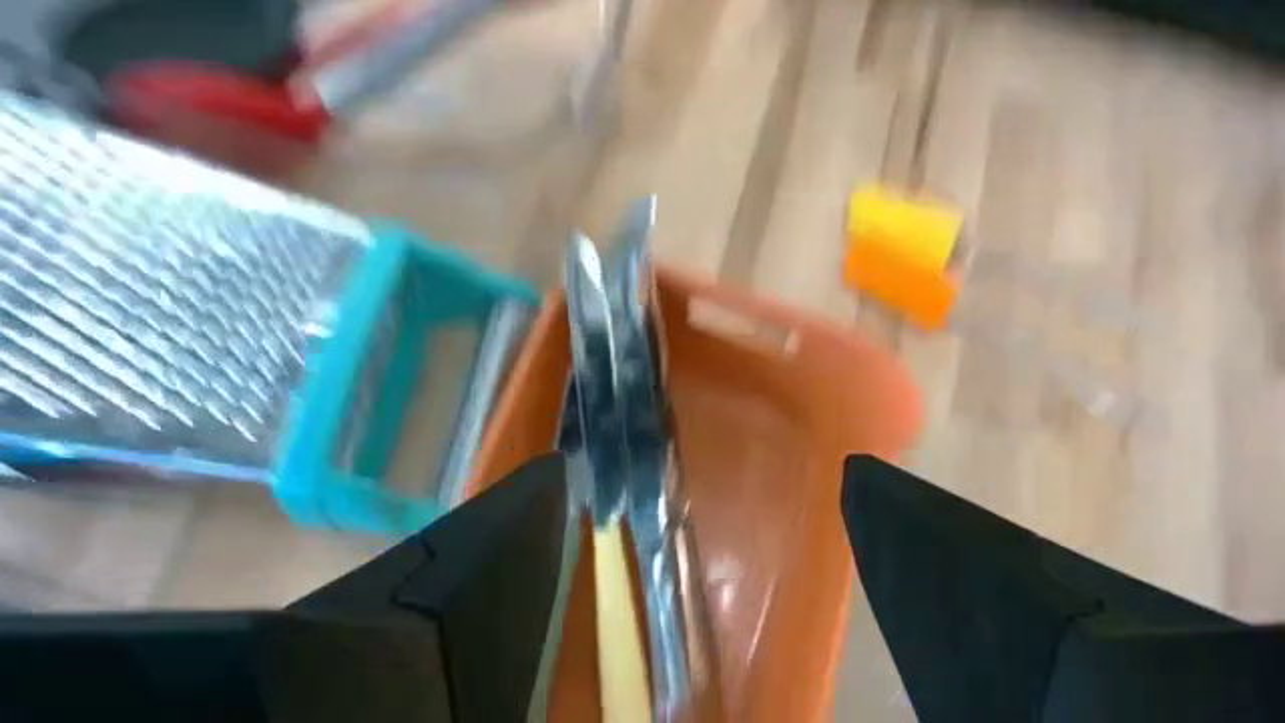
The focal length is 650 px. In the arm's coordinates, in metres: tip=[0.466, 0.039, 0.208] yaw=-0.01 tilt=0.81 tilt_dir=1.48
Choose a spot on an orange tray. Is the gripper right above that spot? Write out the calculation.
Orange tray: at (866, 410)
Spot straight below the gripper: (644, 593)
Offset right in the picture ≈ 0.085 m
Offset up in the picture ≈ 0.065 m
Picture right, in the arm's axes = (cos(yaw), sin(yaw)) = (cos(-0.01), sin(-0.01)) = (1.000, -0.010)
Picture up, in the arm's axes = (-sin(yaw), cos(yaw)) = (0.010, 1.000)
Move = offset right × picture right + offset up × picture up = 0.085 × (1.000, -0.010) + 0.065 × (0.010, 1.000) = (0.086, 0.064) m
Target = tip + move = (0.466, 0.039) + (0.086, 0.064) = (0.552, 0.103) m
Length of the move = √(0.086² + 0.064²) = 0.107 m
Lined up (within 0.02 m)? 0.107 ≥ 0.02, so no
